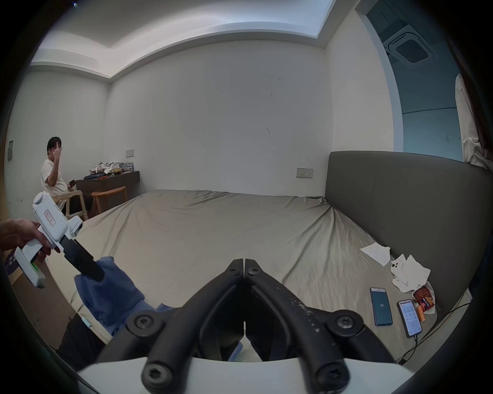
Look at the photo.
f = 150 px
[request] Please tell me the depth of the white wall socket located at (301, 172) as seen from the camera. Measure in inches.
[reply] 55.4 inches
